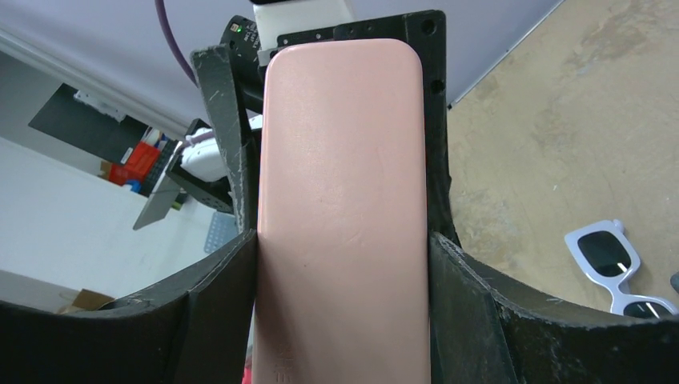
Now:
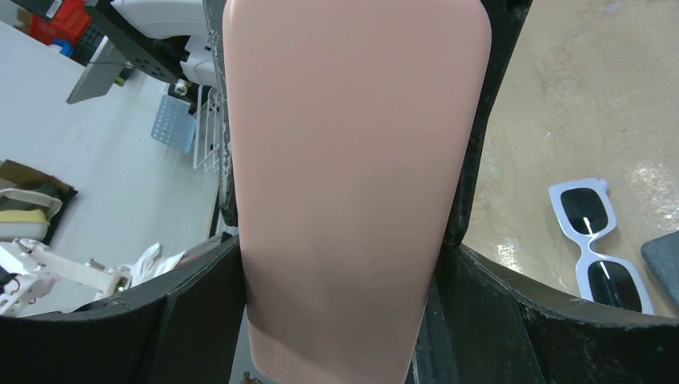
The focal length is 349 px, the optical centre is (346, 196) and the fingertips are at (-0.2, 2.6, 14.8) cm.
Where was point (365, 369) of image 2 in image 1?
out of view
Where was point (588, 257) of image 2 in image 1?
[621, 299]
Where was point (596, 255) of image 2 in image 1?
[629, 296]
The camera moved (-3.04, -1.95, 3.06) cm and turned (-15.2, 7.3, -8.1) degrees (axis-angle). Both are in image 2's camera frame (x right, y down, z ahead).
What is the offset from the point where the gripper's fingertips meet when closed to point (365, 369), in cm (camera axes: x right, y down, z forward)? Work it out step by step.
Match in image 1: out of view, so can't triangulate
Estimated depth: about 13.3 cm
Right of the camera = (x - centre x) * depth / focal length = (365 - 346) * 13.3 / 349 = 0.7 cm
Down from the camera = (y - centre y) * depth / focal length = (369 - 196) * 13.3 / 349 = 6.6 cm
From the fingertips = (right, down, depth) - fingertips = (0.7, 6.6, 13.3) - (-0.2, 2.6, 14.8) = (0.9, 4.0, -1.5) cm
Would closing now pinch that exact spot? maybe
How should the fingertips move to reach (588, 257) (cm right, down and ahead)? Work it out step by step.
Match in image 1: (621, 299)
Lens distortion: small
With the camera's turn undone = (621, 299) rotated by (15.2, -7.3, 8.1) degrees = (535, 229)
Disparity in x = 535 - 588 = -53 px
Pixels from centre = 535 - 346 = 189 px
Depth = (focal length * move right - pixels from centre * move ahead) / disparity = (349 * (-3.04) - 189 * 3.06) / (-53) = (-1060.96 - 578.34) / (-53) = -1639.3 / (-53) = 30.9 cm
Right of the camera: about 21.8 cm
Down from the camera: about 5.4 cm
From the fingertips = (right, down, depth) - fingertips = (21.8, 5.4, 30.9) - (-0.2, 2.6, 14.8) = (22.0, 2.8, 16.1) cm
Would closing now pinch that exact spot? no
